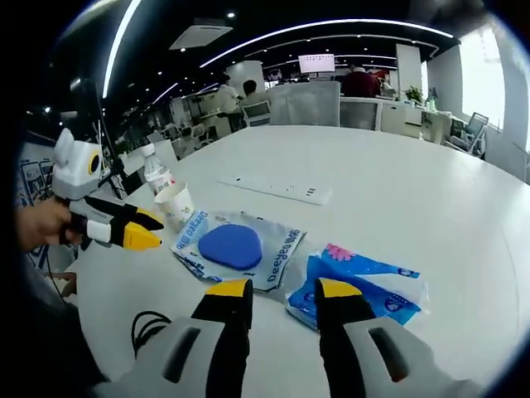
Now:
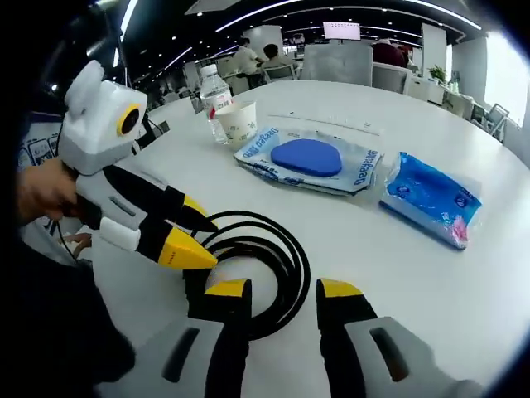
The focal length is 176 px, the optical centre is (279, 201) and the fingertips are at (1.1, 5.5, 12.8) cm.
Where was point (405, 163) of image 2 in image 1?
[313, 269]
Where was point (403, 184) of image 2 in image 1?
[313, 290]
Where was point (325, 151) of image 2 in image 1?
[246, 239]
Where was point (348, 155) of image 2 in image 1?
[270, 239]
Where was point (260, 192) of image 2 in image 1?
[188, 293]
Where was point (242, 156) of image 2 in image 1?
[176, 247]
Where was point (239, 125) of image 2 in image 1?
[174, 212]
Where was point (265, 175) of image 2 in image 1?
[193, 271]
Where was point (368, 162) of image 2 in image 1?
[284, 252]
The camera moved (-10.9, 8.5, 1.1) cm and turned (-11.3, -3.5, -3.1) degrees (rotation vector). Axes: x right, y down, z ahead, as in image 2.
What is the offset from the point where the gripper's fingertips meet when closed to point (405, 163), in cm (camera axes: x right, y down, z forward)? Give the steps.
Same point in image 1: (313, 269)
Lens distortion: too large to triangulate
Depth ~ 17.1 cm
Right of the camera ~ 15.3 cm
Down from the camera ~ -4.7 cm
From the fingertips = (right, down, depth) - fingertips = (15.3, -4.7, 17.1) - (1.1, 5.5, 12.8) = (14.2, -10.2, 4.3) cm
Would closing now pinch that exact spot? no
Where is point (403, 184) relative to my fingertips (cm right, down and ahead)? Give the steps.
Same point in image 1: (313, 290)
Lens distortion: too large to triangulate
Depth ~ 17.4 cm
Right of the camera ~ 15.0 cm
Down from the camera ~ -2.1 cm
From the fingertips = (right, down, depth) - fingertips = (15.0, -2.1, 17.4) - (1.1, 5.5, 12.8) = (13.9, -7.6, 4.6) cm
Would closing now pinch that exact spot? no
